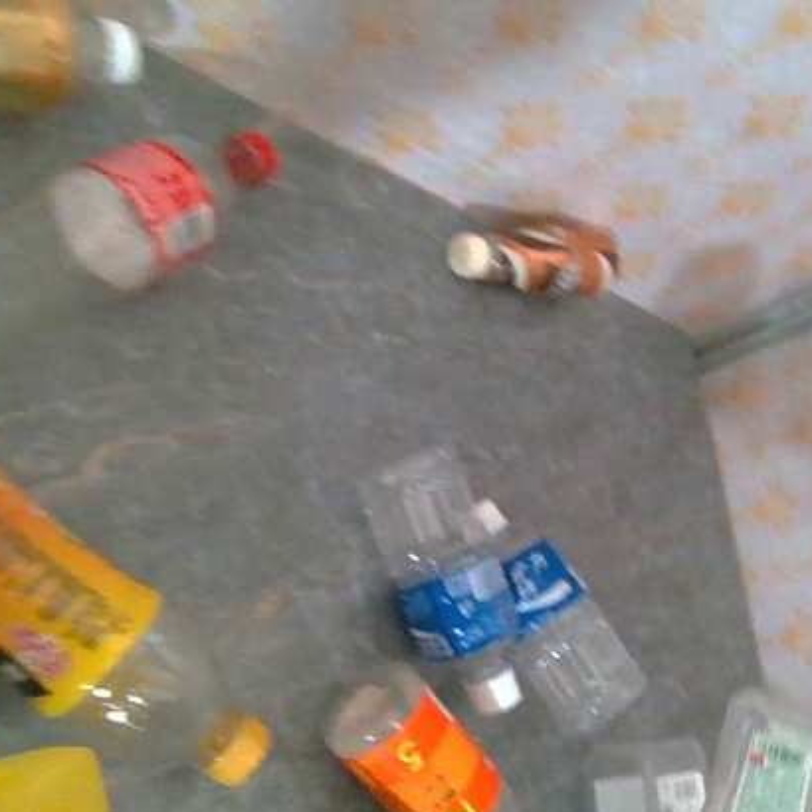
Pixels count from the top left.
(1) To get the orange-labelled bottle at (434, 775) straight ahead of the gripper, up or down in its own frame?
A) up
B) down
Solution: B
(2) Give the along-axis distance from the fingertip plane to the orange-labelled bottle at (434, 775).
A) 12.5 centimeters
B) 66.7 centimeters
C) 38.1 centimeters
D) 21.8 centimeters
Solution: D
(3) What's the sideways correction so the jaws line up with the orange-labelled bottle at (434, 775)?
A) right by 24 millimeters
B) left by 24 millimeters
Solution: B
